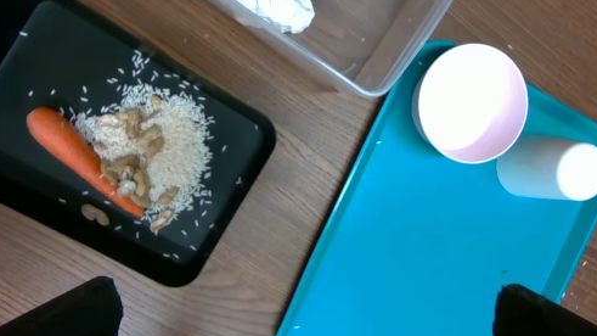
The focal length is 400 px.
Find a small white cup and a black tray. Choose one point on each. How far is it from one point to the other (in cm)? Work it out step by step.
Small white cup: pixel (552, 168), depth ~ 38.7 cm
Black tray: pixel (44, 46), depth ~ 37.0 cm
Gap in the image plane ~ 50.4 cm
Depth gap = 38.7 - 37.0 = 1.7 cm
Distance = sqrt(gap in the image plane**2 + depth gap**2) = sqrt(50.4**2 + 1.7**2) = 50.4 cm
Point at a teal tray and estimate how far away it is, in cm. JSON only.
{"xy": [433, 238], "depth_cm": 45.3}
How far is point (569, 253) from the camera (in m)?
0.48
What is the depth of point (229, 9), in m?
0.35
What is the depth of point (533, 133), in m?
0.46
